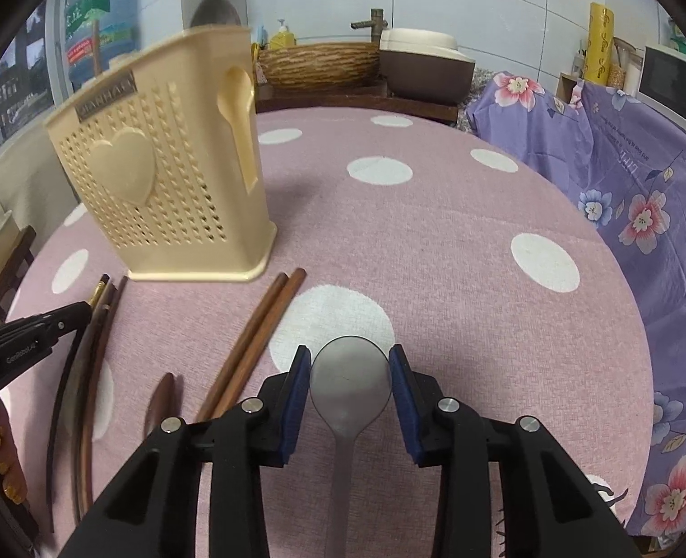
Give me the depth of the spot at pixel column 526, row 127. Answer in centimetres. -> 46.3 cm
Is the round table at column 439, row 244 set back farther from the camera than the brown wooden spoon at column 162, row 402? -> yes
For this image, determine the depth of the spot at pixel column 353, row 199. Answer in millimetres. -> 240 mm
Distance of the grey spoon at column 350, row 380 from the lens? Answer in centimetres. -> 10.9 cm
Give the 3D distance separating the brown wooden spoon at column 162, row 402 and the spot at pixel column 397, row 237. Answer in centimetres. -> 19.1 cm
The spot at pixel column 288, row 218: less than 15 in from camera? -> yes
